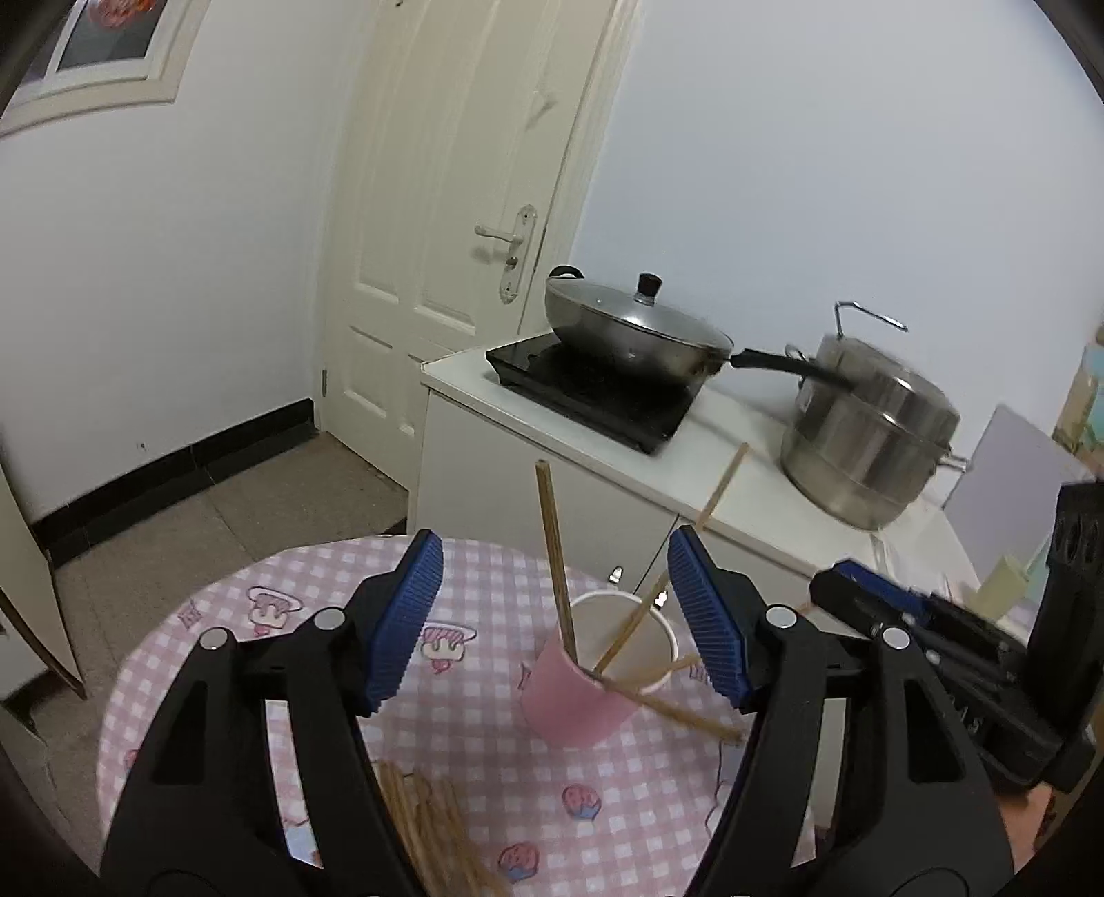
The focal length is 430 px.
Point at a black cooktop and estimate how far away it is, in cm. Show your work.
Location: (634, 412)
Edges: (486, 354), (680, 421)
Size in the image = sqrt((680 - 486)^2 + (421 - 354)^2) = 205 px
Actual size: about 28.2 cm
Depth = focal length * actual size / size in the image = 430 * 28.2 / 205 = 59.2 cm
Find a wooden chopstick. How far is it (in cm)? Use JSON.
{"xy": [565, 605], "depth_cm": 19.4}
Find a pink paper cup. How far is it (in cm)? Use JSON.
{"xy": [565, 705], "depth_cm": 22.4}
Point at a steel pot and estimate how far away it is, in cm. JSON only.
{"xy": [864, 450], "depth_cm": 48.1}
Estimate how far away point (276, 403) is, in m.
1.446
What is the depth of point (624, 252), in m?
0.876
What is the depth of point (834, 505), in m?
0.521
